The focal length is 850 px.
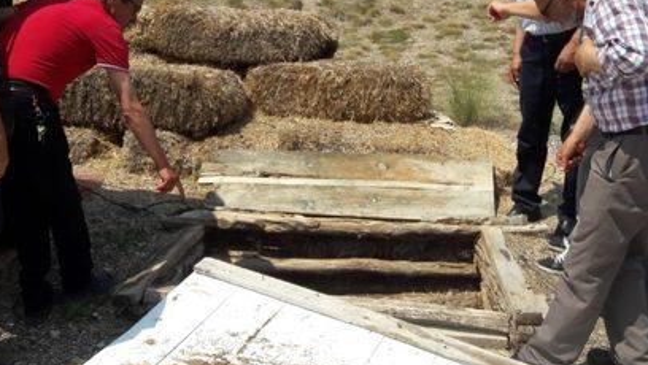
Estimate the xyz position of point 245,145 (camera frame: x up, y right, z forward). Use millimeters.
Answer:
(305, -639, 6929)

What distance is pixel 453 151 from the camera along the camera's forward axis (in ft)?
22.5

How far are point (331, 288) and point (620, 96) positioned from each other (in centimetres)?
271

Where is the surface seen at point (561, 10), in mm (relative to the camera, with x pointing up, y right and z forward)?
(889, 1226, 4325)

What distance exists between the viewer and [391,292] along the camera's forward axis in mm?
5611

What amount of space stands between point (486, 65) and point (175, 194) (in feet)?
33.9

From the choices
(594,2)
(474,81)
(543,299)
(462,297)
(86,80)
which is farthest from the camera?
(474,81)

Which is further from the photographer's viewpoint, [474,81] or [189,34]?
[474,81]

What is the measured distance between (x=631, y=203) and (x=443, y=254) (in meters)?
2.18

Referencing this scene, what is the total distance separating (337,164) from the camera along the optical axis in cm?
634

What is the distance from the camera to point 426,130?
23.8 ft

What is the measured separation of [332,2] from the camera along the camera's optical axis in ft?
67.4

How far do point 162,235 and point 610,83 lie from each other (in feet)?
9.93

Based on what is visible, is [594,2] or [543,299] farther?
[543,299]

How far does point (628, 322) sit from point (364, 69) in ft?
13.1

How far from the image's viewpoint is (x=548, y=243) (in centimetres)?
541

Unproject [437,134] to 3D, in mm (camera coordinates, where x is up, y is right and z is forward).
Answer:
(412, 965, 7186)

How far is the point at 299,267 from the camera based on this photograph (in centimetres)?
533

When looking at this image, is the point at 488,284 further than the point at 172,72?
No

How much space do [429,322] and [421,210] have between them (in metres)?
1.34

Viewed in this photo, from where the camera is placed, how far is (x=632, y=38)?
323 centimetres

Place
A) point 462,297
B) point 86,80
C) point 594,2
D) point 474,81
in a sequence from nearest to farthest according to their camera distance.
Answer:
point 594,2, point 462,297, point 86,80, point 474,81

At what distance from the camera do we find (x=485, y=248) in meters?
5.19
